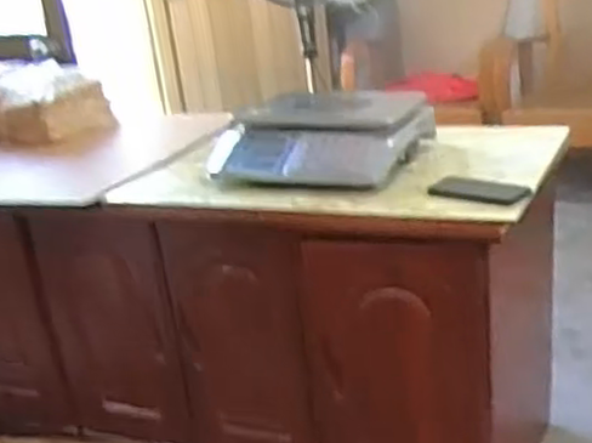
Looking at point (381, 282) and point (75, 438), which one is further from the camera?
point (75, 438)

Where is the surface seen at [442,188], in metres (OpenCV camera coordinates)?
(0.252, -0.056, 1.516)

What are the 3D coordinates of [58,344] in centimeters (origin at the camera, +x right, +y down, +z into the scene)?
(-52.0, 27.2, 197.2)

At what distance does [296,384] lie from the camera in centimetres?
170.0

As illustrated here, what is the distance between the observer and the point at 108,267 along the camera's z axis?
1942 mm

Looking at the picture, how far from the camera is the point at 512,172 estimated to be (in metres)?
1.61

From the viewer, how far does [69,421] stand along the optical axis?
195.8cm

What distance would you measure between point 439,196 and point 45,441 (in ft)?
3.45

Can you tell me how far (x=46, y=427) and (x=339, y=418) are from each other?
0.71 meters

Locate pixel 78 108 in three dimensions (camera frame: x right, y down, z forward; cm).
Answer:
(-51.3, -26.3, 218.9)

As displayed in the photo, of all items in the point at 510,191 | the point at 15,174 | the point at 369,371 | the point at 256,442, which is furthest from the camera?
the point at 15,174

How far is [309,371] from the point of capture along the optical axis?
1.68 meters

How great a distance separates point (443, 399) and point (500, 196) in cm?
39.7

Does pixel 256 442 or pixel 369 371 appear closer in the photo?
pixel 369 371

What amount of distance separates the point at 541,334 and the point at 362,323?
544mm

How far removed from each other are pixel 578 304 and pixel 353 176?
1.35 meters

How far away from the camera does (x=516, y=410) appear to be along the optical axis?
1.90 meters

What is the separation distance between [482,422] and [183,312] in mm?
612

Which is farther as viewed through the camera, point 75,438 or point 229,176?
point 75,438

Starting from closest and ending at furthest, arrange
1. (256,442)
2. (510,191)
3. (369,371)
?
(510,191) < (369,371) < (256,442)

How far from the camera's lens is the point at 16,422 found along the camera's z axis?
79.94 inches

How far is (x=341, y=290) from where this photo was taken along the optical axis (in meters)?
1.57

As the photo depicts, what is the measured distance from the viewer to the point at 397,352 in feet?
5.19
